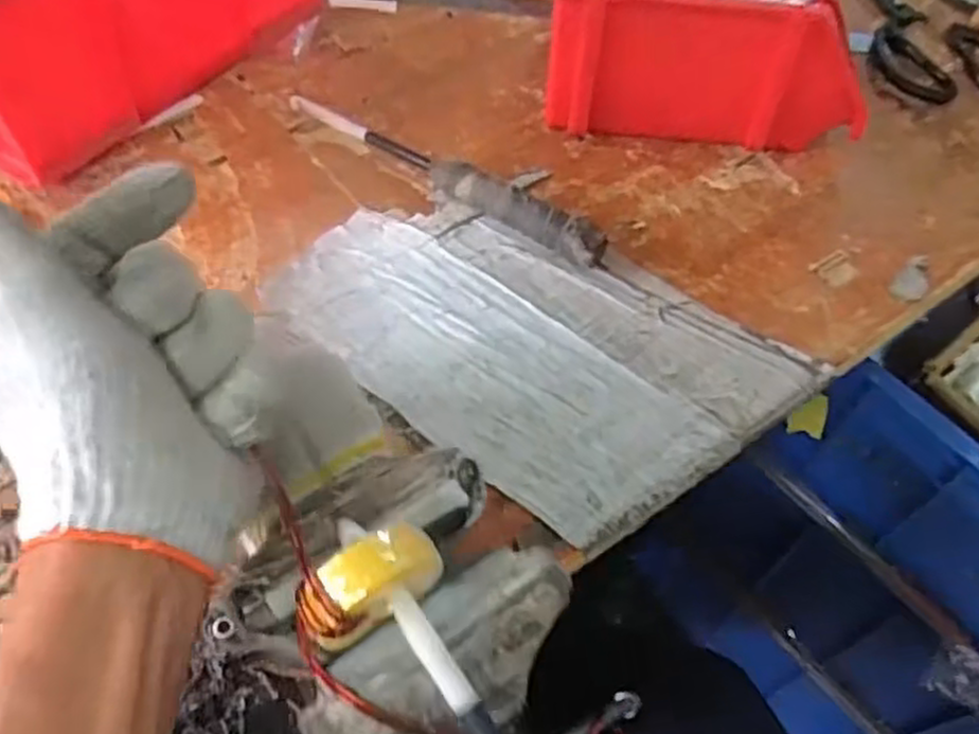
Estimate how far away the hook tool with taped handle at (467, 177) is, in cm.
55.5
